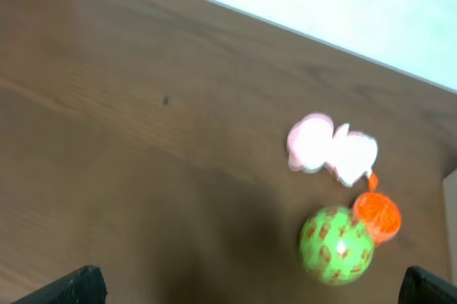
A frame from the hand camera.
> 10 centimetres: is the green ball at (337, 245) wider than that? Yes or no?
no
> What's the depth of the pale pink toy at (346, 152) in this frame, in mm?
354 millimetres
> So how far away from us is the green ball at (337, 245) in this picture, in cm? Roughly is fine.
26 centimetres
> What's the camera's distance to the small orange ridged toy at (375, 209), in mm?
329 millimetres
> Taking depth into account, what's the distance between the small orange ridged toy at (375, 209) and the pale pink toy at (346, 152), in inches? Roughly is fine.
3 inches
